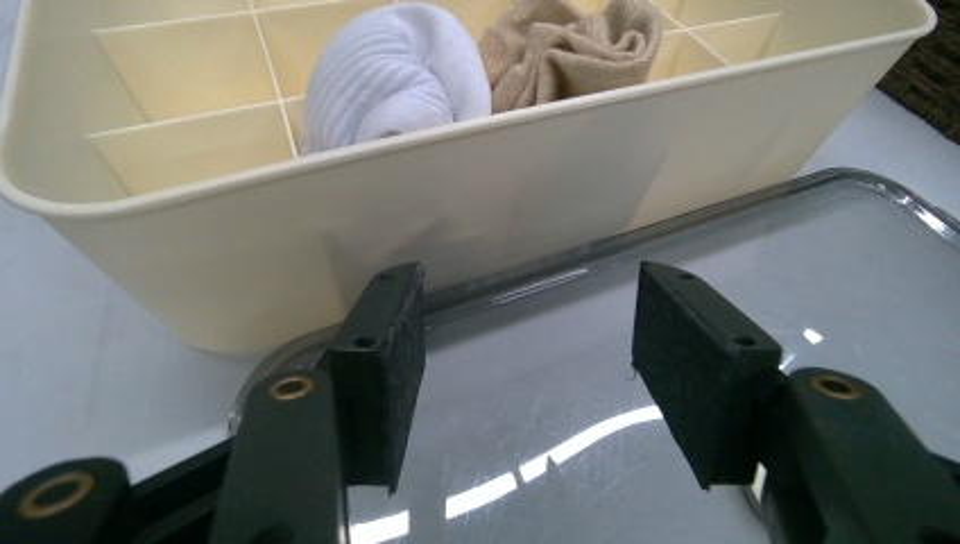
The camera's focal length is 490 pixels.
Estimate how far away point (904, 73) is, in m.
0.274
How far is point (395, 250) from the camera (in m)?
0.146
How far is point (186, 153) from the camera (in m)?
0.162
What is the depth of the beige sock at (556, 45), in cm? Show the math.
Real span ≈ 5.5 cm
Edges: (484, 61), (659, 25)
Apparent span = √((659 - 484)² + (61 - 25)²) = 179 px
Distance = focal length × real span / apparent span = 490 × 5.5 / 179 = 15.1 cm
